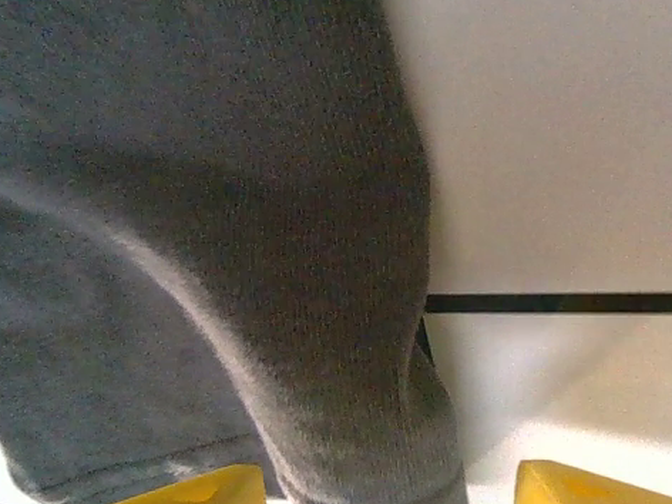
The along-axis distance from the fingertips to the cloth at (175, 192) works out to 2 centimetres.
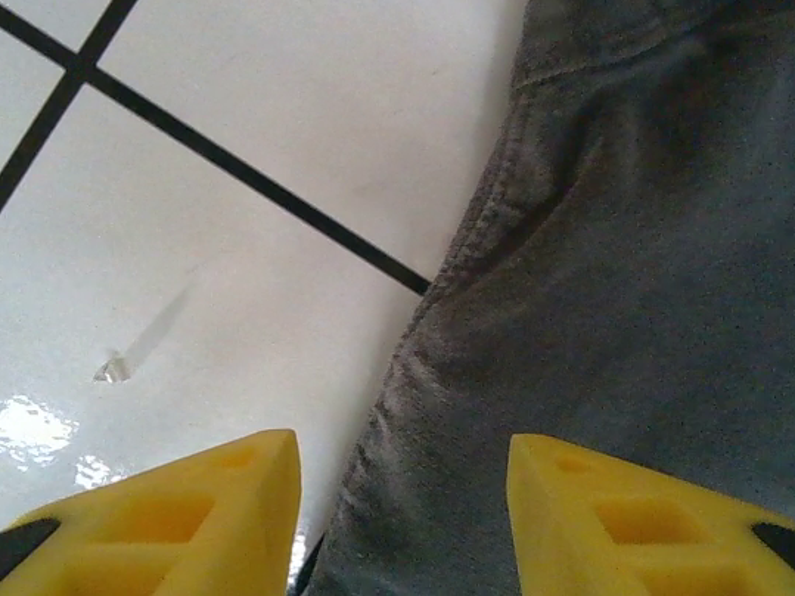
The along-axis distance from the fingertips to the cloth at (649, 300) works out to 5 centimetres.
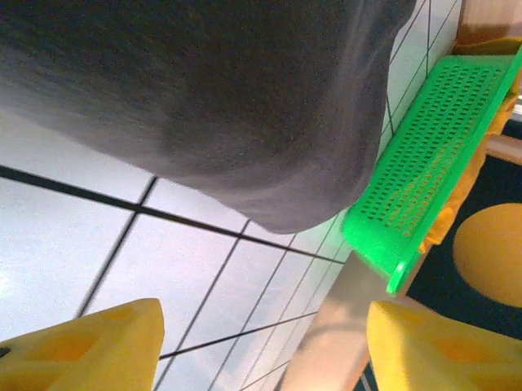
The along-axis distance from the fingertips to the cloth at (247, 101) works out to 2 centimetres.
